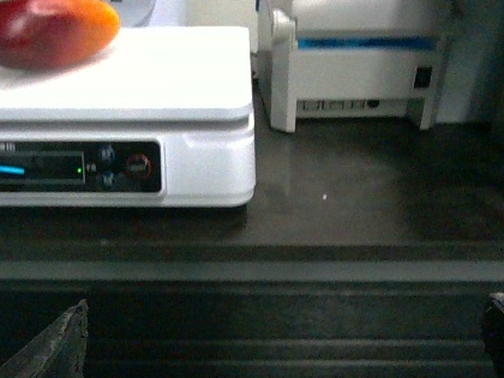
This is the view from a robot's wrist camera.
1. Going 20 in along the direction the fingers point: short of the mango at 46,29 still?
Nope
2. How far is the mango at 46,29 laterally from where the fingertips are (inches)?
Left: 5.9 in
